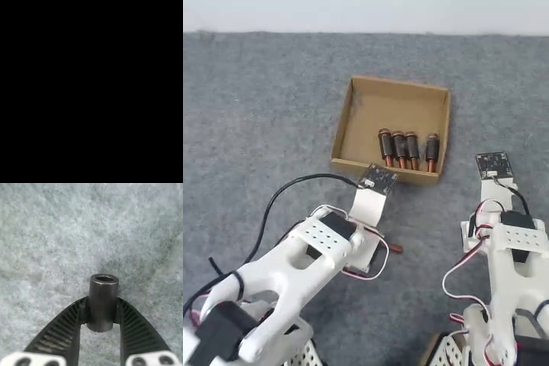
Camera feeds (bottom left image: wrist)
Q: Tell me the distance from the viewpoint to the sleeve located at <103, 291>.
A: 106mm
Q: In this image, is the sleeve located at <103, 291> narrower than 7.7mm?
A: No
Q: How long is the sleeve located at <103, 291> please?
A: 39mm
